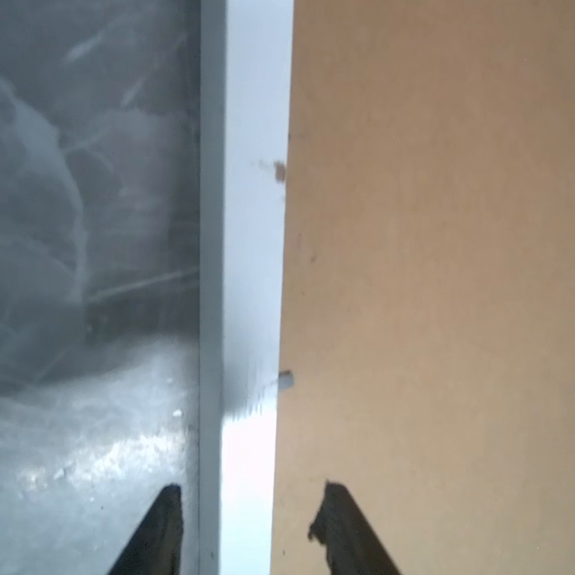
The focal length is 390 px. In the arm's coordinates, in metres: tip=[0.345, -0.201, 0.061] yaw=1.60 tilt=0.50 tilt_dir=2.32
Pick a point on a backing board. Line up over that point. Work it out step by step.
Backing board: at (537, 234)
Going straight down, the gripper lands at: (226, 461)
Gap right in the picture ≈ 0.139 m
Gap up in the picture ≈ 0.060 m
Picture right, in the arm's axes = (cos(yaw), sin(yaw)) = (cos(1.60), sin(1.60)) = (-0.029, 1.000)
Picture up, in the arm's axes = (-sin(yaw), cos(yaw)) = (-1.000, -0.029)
Move = gap right × picture right + gap up × picture up = 0.139 × (-0.029, 1.000) + 0.060 × (-1.000, -0.029) = (-0.064, 0.137) m
Goal = tip + move = (0.345, -0.201) + (-0.064, 0.137) = (0.281, -0.064) m
Distance to move = √((-0.064)² + 0.137²) = 0.151 m
Lined up before the move (within 0.02 m)? 0.151 ≥ 0.02, so no
